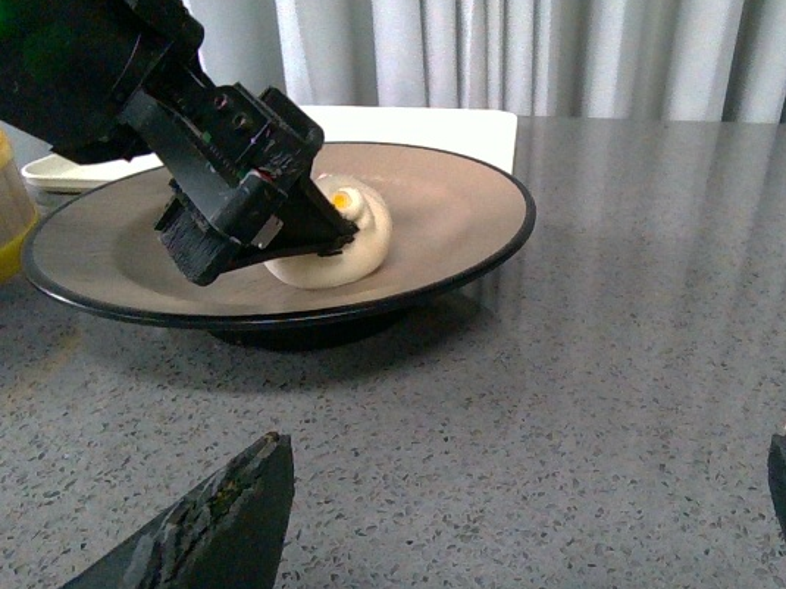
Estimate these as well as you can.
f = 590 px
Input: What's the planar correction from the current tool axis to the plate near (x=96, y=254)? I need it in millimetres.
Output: Left: 176 mm and down: 35 mm
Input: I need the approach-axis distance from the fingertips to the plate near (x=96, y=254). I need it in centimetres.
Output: About 16.4 cm
